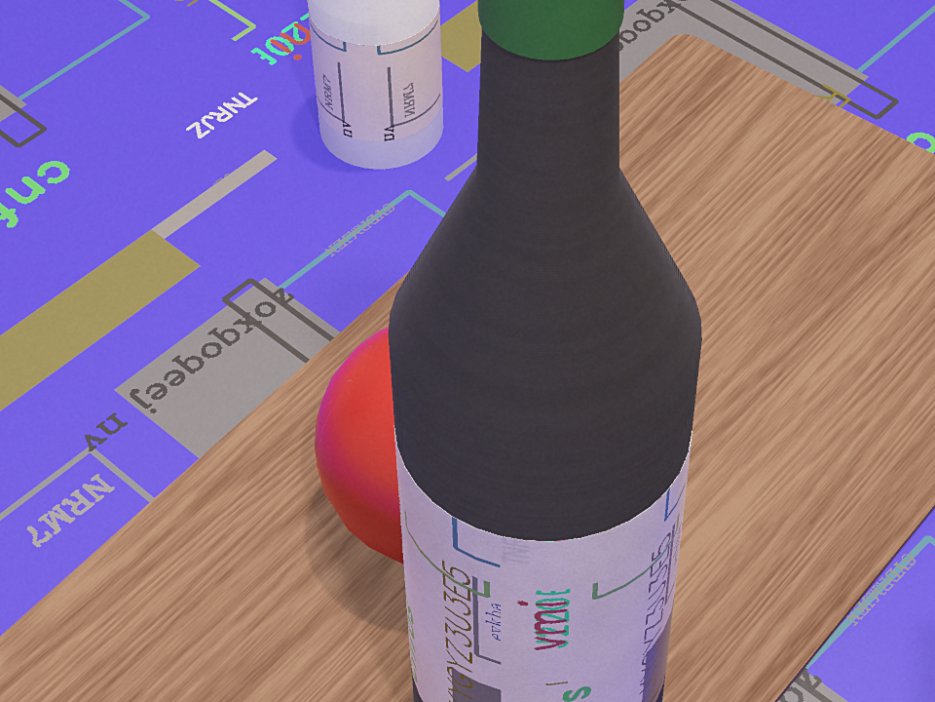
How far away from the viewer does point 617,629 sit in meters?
0.53

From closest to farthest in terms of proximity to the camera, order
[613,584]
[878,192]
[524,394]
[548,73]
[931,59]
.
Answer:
[548,73] → [524,394] → [613,584] → [878,192] → [931,59]

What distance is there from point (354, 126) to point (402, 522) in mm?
279

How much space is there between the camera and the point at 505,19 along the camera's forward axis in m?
0.40

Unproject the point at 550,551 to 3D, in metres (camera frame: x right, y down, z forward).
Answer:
(0.020, 0.049, 0.496)

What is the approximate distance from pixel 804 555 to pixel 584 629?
16.6cm

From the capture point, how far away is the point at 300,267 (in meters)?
0.76

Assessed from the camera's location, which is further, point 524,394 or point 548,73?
point 524,394

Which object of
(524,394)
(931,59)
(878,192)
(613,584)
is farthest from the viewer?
(931,59)

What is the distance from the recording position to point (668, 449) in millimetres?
488

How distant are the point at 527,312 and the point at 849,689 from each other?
24.7 cm

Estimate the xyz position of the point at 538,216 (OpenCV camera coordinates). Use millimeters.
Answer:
(15, -29, 439)

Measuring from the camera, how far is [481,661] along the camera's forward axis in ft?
1.78

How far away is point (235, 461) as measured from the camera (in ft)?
2.29

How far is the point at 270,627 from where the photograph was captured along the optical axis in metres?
0.66

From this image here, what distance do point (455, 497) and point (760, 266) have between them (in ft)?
0.97

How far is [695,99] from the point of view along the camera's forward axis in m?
0.81

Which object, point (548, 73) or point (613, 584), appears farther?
point (613, 584)

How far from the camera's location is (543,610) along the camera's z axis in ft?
1.69

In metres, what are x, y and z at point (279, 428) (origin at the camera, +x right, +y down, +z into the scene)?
(-0.066, 0.027, 0.709)

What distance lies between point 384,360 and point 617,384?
0.590 feet

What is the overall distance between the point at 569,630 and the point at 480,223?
128mm
